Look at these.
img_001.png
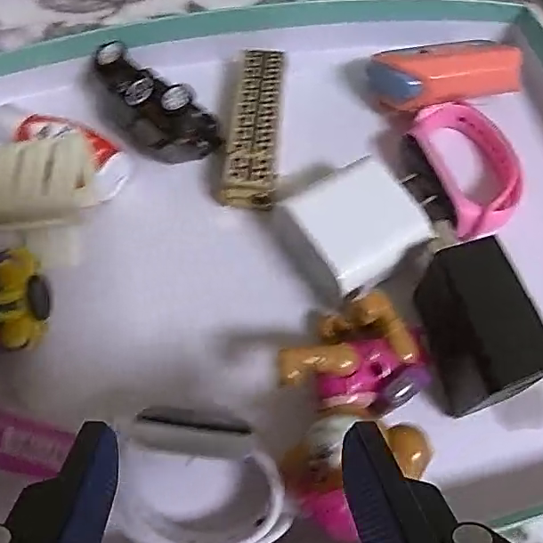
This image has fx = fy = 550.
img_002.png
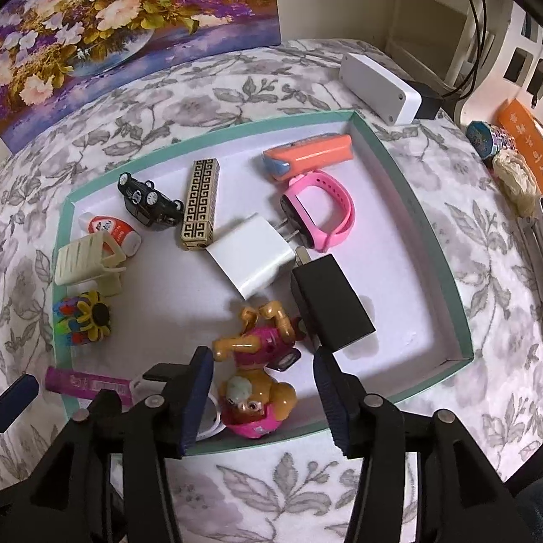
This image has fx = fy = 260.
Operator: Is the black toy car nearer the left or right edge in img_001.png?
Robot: left
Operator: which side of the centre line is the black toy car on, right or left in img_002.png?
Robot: left
